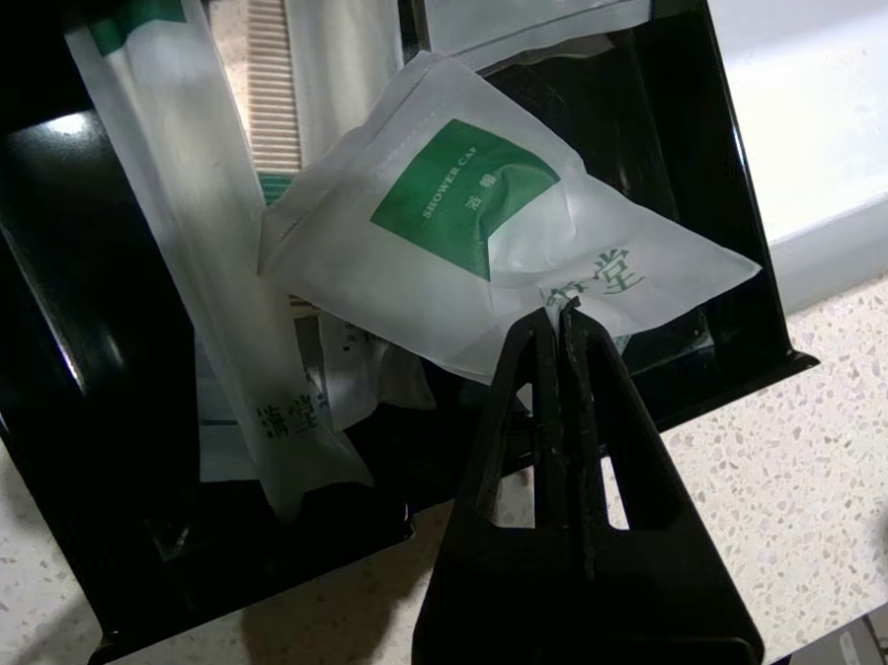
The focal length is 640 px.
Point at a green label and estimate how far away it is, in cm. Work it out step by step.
Pixel: (473, 179)
Opposite edges: (428, 250), (505, 140)
Apparent size = √((505 − 428)² + (250 − 140)²) = 134 px
Physical size ≈ 3.3 cm
Distance = focal length × physical size / apparent size = 640 × 3.3 / 134 = 15.8 cm
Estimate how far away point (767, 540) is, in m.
0.249
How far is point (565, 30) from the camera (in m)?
0.217
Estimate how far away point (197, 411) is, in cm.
19.9
